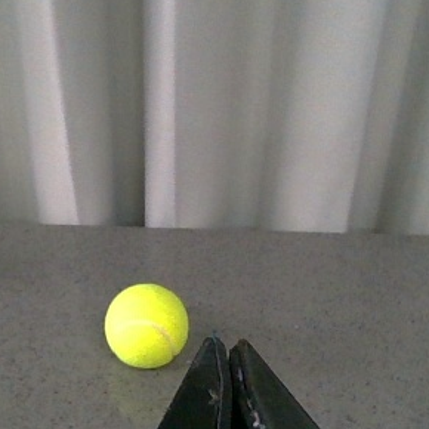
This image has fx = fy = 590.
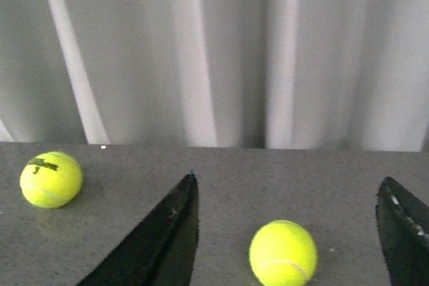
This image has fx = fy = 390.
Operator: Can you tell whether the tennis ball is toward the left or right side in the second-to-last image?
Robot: left
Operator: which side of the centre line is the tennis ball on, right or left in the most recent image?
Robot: right
